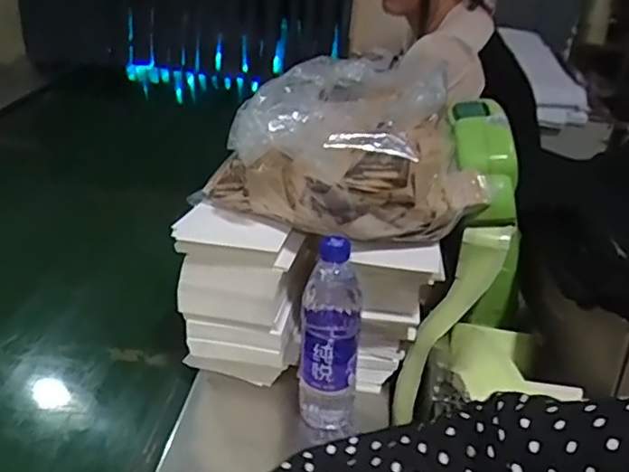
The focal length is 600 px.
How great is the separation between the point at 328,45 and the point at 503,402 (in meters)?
1.691

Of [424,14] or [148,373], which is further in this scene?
[424,14]

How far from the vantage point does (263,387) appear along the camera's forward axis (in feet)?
2.439

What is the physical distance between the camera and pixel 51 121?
2.115 m

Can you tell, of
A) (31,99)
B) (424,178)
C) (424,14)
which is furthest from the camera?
(31,99)

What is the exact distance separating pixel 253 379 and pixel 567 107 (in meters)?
1.236

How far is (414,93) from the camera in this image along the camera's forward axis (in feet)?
2.265

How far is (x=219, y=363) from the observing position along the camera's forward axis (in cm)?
74.2

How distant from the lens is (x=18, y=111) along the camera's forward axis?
207.8 centimetres

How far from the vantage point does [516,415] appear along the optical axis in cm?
32.5

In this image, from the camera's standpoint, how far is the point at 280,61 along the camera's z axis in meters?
2.061

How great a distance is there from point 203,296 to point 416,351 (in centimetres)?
25.7

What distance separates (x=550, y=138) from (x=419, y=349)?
117.9cm

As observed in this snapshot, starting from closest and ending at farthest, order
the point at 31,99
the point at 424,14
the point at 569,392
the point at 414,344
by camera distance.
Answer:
1. the point at 569,392
2. the point at 414,344
3. the point at 424,14
4. the point at 31,99

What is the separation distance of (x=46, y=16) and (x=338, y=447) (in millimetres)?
1927

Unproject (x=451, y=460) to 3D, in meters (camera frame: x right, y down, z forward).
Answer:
(0.073, 0.120, 0.322)

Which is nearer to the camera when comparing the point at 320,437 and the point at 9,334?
the point at 320,437

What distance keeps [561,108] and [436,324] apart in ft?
3.575

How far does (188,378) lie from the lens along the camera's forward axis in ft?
2.551

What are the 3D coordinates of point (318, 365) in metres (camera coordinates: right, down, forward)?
(0.004, 0.137, 0.635)

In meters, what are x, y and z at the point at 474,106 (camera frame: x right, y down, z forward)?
(0.200, -0.162, 0.754)

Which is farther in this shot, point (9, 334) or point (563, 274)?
point (9, 334)

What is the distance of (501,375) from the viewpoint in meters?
0.536
